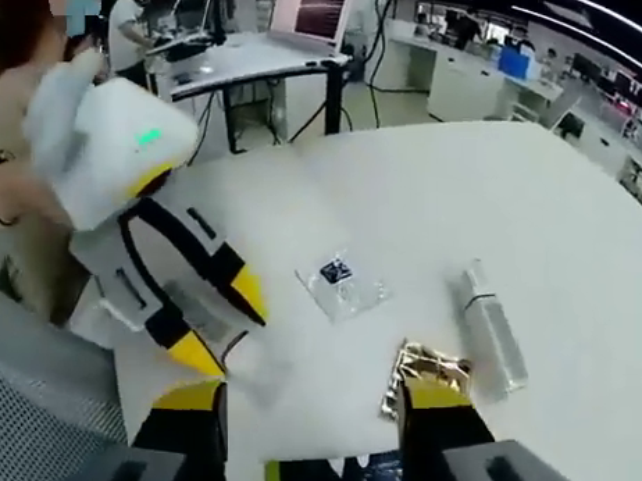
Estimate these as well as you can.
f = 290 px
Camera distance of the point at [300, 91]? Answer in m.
1.714
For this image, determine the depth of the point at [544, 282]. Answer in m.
0.250
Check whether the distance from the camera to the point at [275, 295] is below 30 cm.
yes
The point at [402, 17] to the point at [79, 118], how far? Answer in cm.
545.0
